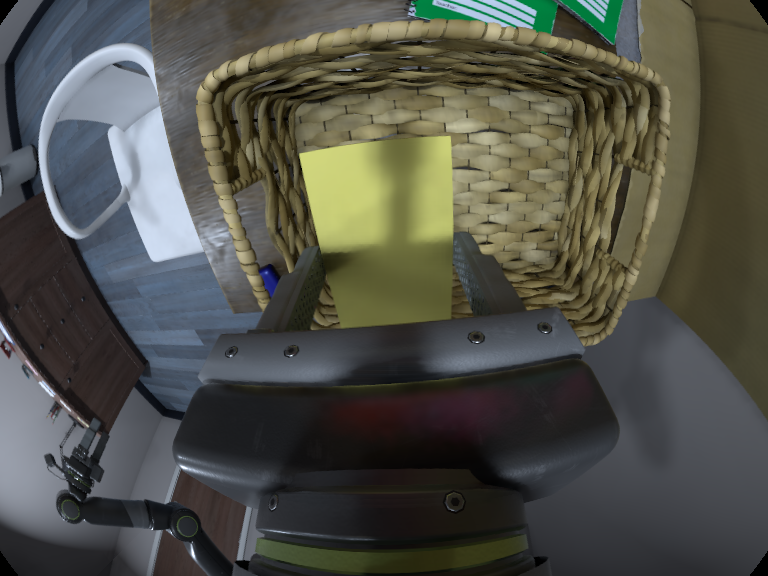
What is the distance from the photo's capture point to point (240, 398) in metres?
0.060

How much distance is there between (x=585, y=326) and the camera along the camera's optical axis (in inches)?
10.00

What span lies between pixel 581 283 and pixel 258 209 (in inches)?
15.40

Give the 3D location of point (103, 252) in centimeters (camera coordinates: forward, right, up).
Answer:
(111.7, -175.6, 22.2)

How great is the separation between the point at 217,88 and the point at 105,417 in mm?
2352

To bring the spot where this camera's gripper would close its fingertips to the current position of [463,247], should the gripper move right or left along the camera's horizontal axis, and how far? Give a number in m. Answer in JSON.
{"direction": "right", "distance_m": 0.038}

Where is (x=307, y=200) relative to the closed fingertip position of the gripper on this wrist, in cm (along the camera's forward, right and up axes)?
(11.4, -8.2, 7.1)

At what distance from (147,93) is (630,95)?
84.4 centimetres

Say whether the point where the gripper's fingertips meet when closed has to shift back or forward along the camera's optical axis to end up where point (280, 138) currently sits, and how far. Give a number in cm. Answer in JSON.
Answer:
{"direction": "forward", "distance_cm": 5.5}

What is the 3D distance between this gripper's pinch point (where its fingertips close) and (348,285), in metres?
0.032

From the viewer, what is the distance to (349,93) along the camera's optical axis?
21.5cm

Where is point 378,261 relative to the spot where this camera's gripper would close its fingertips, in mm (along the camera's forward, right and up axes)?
(0, -5, -5)

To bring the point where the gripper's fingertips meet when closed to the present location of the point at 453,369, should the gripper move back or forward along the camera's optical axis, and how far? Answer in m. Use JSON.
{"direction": "back", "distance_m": 0.099}

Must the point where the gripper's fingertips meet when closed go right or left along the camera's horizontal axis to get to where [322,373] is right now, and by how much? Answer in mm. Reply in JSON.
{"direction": "left", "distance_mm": 17}

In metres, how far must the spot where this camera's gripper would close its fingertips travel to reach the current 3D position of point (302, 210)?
0.143

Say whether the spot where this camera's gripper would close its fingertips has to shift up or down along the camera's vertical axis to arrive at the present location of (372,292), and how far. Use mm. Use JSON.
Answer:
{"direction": "down", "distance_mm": 23}

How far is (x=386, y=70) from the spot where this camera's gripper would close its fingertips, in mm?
142

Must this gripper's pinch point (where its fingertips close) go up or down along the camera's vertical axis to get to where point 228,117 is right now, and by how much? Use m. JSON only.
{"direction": "up", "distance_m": 0.100}

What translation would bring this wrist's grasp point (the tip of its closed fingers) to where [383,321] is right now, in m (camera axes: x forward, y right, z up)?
(0.027, -0.002, -0.043)

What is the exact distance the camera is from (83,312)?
1100 millimetres
